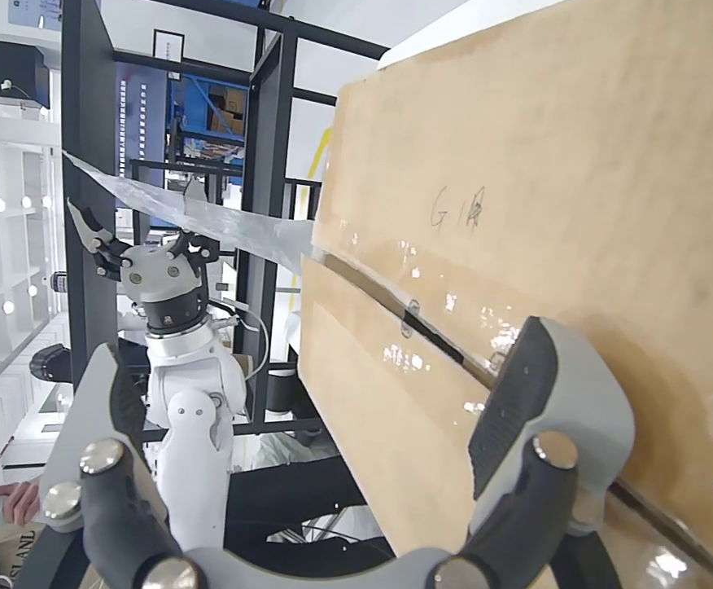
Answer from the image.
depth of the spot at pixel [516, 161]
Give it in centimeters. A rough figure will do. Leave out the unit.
13
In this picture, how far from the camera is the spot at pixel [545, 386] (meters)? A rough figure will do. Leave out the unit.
0.08
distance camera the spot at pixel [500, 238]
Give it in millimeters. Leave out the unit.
131
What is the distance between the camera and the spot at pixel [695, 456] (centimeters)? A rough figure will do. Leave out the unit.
8
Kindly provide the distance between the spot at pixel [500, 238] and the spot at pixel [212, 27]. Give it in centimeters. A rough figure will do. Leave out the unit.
440
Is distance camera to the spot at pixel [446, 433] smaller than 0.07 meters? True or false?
False.
